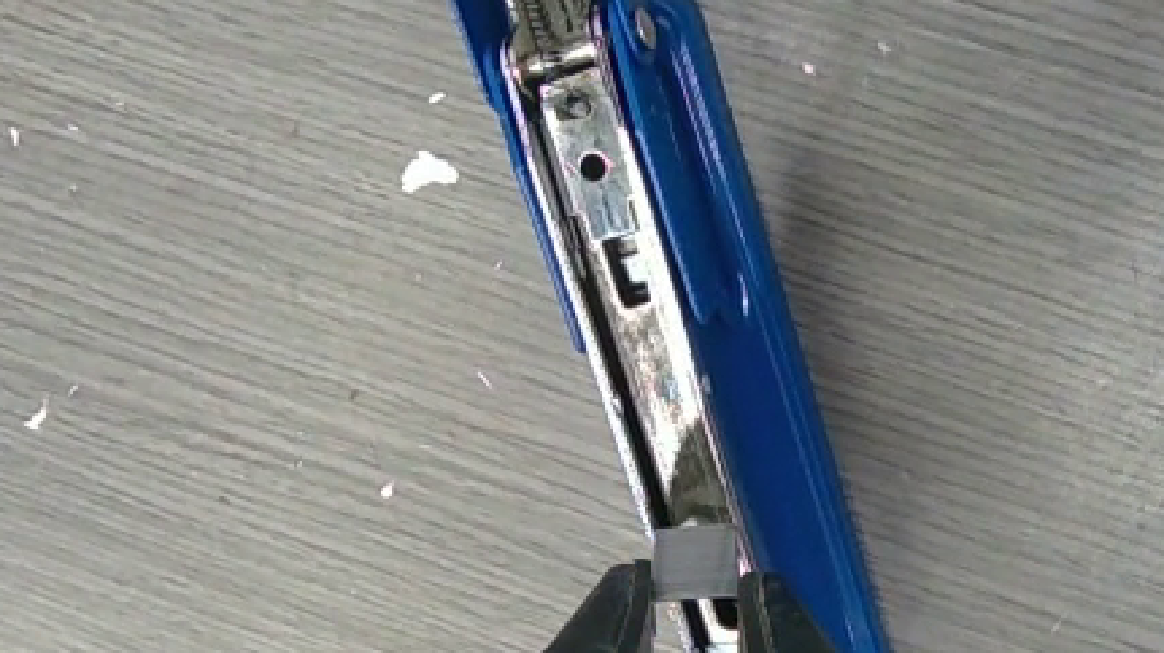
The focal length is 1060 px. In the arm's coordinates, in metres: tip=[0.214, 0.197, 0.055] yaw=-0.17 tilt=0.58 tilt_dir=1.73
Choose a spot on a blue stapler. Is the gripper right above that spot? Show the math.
Blue stapler: pixel (592, 60)
Where the gripper would land: (696, 592)
Error right in the picture ≈ -0.016 m
Error up in the picture ≈ 0.071 m
Picture right, in the arm's axes = (cos(yaw), sin(yaw)) = (cos(-0.17), sin(-0.17)) = (0.986, -0.169)
Picture up, in the arm's axes = (-sin(yaw), cos(yaw)) = (0.169, 0.986)
Move = error right · picture right + error up · picture up = -0.016 · (0.986, -0.169) + 0.071 · (0.169, 0.986) = (-0.004, 0.073) m
Target = tip + move = (0.214, 0.197) + (-0.004, 0.073) = (0.210, 0.270) m
Length of the move = √((-0.004)² + 0.073²) = 0.073 m
Lined up (within 0.02 m)? 0.073 ≥ 0.02, so no
